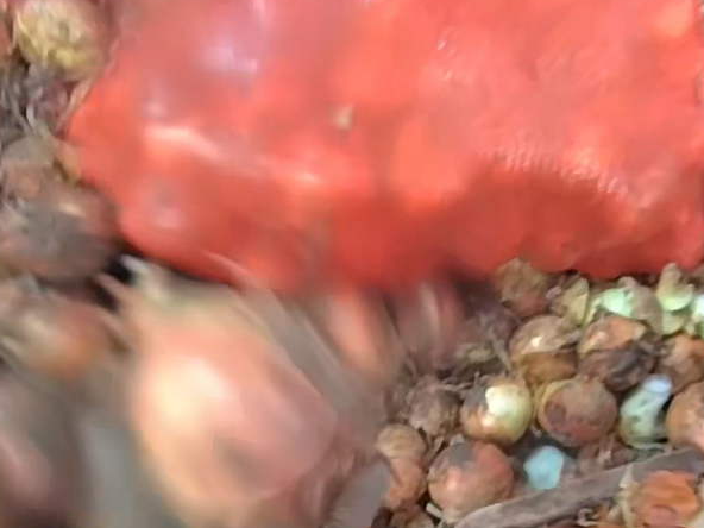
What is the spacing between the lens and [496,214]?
26.37 inches

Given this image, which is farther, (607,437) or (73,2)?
(73,2)

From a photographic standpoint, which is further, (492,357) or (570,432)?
(492,357)

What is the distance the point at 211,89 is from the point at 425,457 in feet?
1.404

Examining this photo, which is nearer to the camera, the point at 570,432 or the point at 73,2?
the point at 570,432

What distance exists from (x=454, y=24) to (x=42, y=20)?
1.386ft

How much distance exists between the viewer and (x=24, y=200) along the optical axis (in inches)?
28.68

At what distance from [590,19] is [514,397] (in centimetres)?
38.1

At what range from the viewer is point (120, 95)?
0.770 metres

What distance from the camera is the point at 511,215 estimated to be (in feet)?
2.227

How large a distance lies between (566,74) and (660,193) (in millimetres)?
150

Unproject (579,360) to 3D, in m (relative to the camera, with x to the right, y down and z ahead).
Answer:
(0.241, 0.102, 0.723)

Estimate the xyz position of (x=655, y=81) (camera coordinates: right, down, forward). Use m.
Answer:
(0.308, -0.185, 0.695)

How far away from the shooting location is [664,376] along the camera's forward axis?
2.294ft

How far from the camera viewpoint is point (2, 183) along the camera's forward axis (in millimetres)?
729

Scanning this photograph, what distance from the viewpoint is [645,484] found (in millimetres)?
450

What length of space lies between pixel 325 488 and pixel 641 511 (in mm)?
225

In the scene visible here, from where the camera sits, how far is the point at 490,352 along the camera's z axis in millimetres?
765

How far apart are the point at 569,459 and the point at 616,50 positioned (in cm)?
41.9

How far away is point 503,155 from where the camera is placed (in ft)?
2.129

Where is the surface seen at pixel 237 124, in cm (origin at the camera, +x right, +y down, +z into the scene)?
(-10.9, -13.7, 74.0)
